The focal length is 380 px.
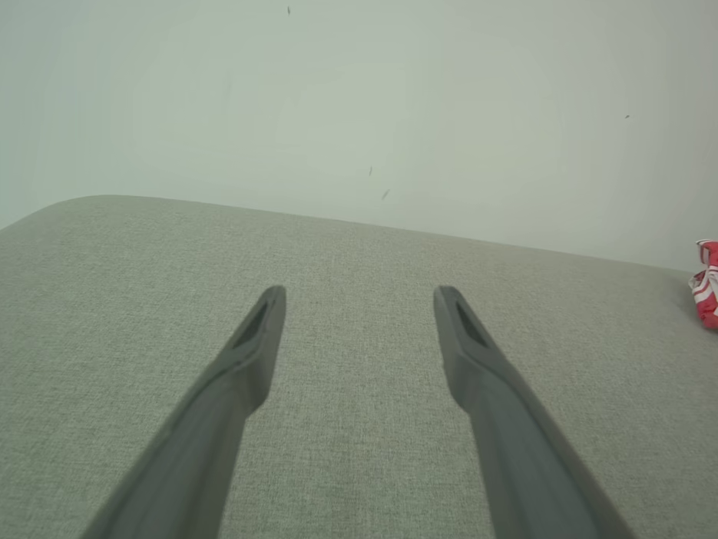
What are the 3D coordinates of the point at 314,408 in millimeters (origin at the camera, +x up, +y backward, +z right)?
(-88, -231, -28)

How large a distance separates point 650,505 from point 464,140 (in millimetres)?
522

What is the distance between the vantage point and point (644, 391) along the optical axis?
28.8 cm

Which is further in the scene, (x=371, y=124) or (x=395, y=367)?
(x=371, y=124)

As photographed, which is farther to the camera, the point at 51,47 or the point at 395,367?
the point at 51,47

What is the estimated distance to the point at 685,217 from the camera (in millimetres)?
690

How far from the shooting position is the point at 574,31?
53.6 cm

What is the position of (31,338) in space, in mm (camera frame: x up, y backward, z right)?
(-47, -241, -222)

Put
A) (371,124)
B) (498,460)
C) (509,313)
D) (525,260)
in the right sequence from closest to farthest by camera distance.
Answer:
(498,460) → (509,313) → (525,260) → (371,124)

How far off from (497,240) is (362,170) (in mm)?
280

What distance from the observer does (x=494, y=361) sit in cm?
7.5

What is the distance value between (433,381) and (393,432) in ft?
0.174

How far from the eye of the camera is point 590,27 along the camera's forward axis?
1.756 feet

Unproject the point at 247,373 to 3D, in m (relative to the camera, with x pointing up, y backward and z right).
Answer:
(-0.022, -0.078, -0.024)

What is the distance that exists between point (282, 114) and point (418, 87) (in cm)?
20.5

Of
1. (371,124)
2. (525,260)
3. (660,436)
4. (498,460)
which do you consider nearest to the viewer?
(498,460)

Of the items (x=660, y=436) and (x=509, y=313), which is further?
(x=509, y=313)

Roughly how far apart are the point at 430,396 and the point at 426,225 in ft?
1.469

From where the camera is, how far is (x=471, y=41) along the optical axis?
1.751ft

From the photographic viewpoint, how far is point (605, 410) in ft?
0.872

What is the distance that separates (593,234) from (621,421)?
0.532m

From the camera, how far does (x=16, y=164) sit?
1.819 ft

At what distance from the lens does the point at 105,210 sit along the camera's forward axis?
420 millimetres
